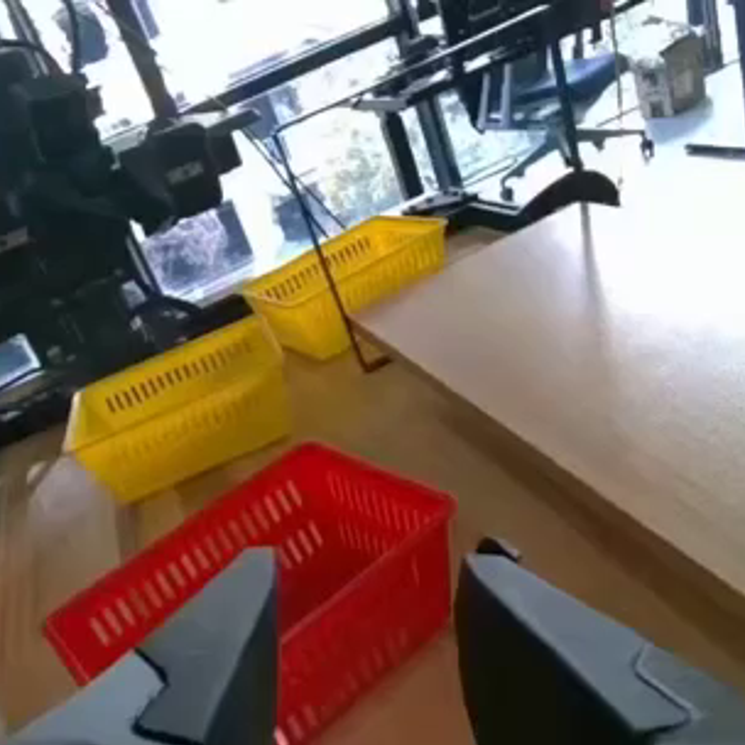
(1) Do you know how wide the yellow basket near (192,408) is?
Solution: around 5.6 inches
(2) From the camera, how far is the red basket near (356,525)?
Solution: around 14.5 inches
